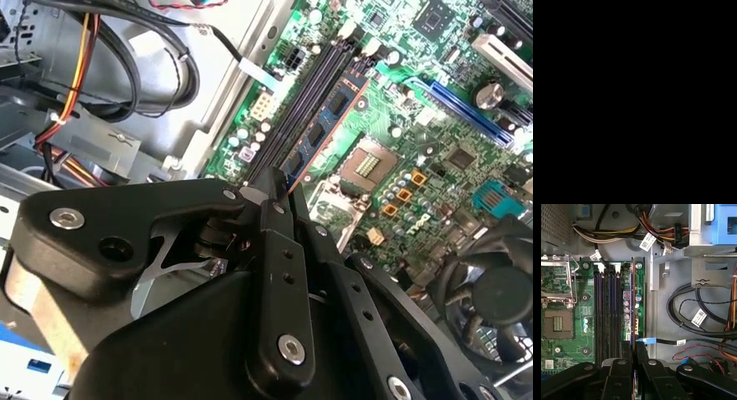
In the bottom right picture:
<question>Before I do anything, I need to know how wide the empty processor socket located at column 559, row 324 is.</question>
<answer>4.0 cm</answer>
